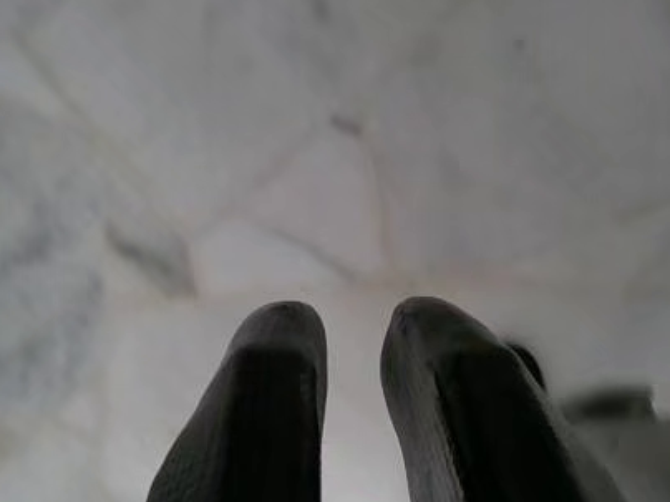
Let me know the depth of the surface at (22, 441). 73.7 centimetres
what depth is the surface at (191, 48) at 75.8 centimetres
Taking depth into account, what's the distance between the surface at (52, 482) and the surface at (22, 441)? 5.9 centimetres
Camera-to-surface at (577, 202) range? 65.4 centimetres
If I'm looking through this camera, how far away is the surface at (458, 178)? 67.1 centimetres
How far off is the surface at (237, 252) from whoever took this picture? 69.9 centimetres
